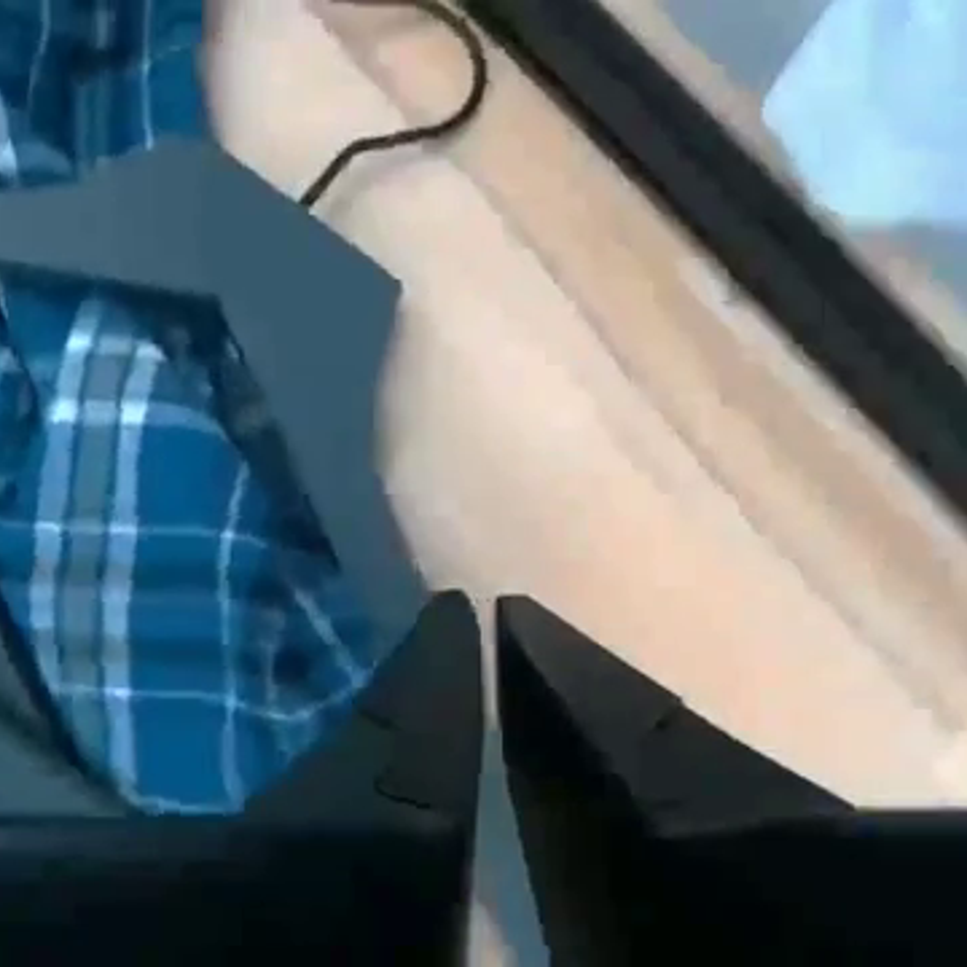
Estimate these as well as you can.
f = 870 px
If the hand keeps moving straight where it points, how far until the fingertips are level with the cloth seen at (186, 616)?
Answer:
80 mm
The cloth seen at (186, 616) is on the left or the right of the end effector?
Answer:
Left
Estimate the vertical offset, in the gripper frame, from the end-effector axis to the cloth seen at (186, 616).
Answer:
42 mm down
